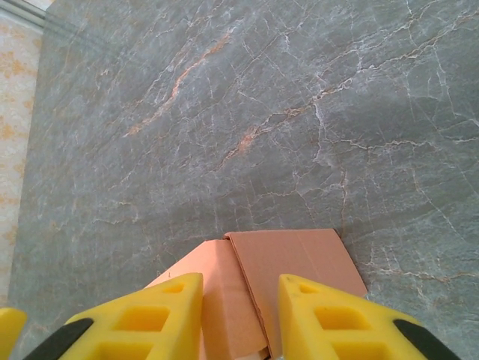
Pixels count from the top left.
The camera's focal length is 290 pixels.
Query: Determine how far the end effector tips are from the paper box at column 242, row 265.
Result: 0.3 inches away.
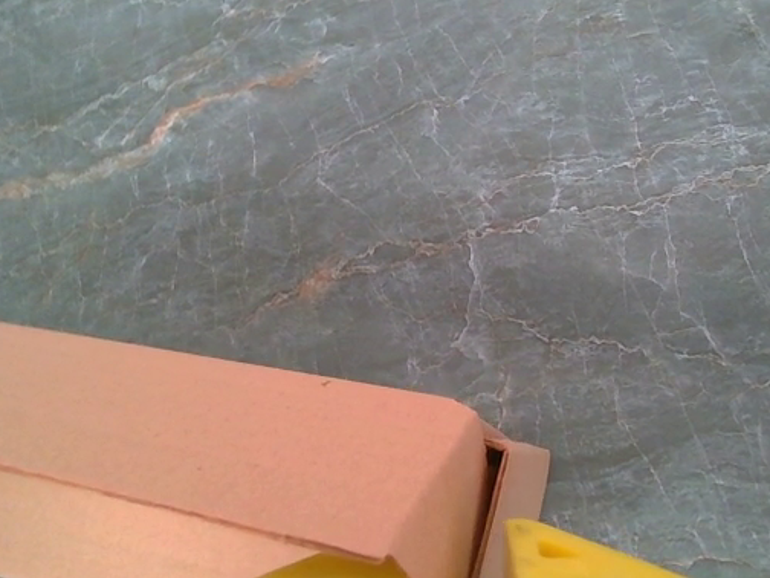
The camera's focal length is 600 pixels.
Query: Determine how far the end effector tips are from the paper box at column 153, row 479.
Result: 1.9 inches away.
